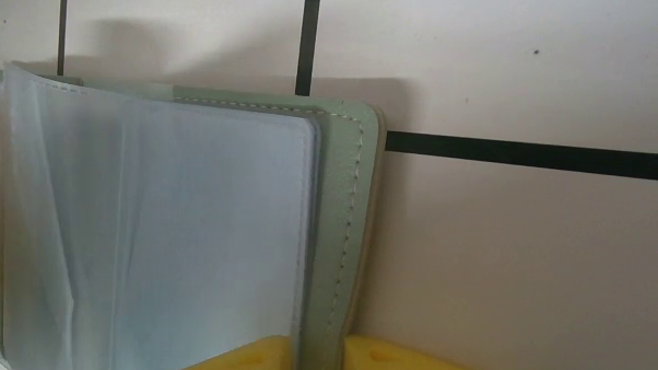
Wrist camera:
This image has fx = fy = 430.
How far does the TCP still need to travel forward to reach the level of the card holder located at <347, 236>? approximately 0.3 inches
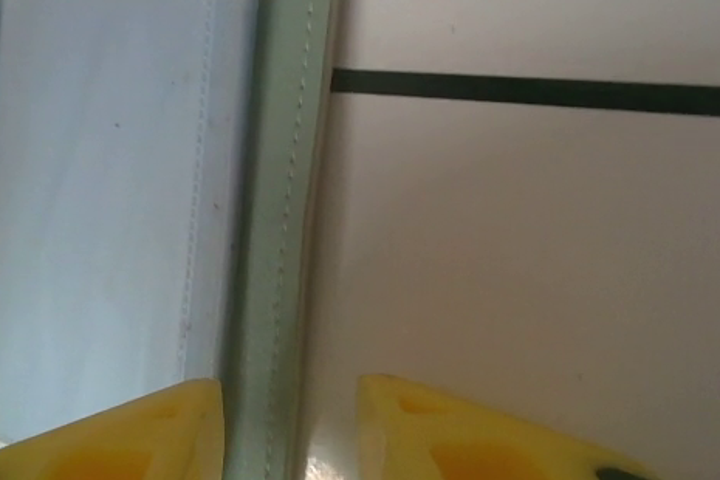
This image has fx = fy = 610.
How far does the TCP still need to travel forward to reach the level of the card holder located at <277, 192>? approximately 0.9 inches
